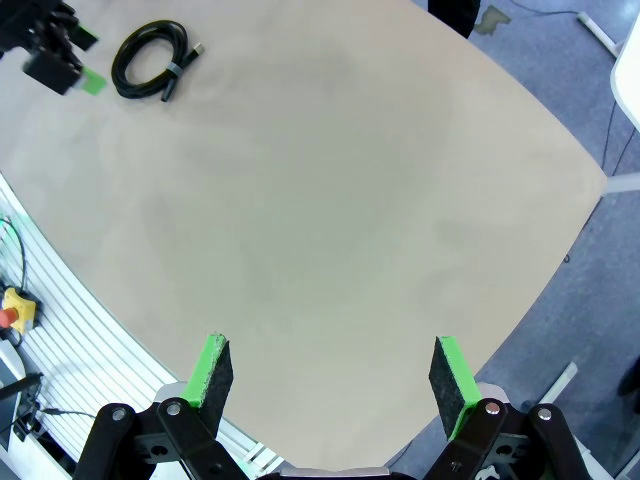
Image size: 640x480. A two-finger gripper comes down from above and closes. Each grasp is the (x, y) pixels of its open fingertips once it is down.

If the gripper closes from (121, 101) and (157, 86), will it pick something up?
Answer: No

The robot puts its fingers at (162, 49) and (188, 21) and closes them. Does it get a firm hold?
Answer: Yes

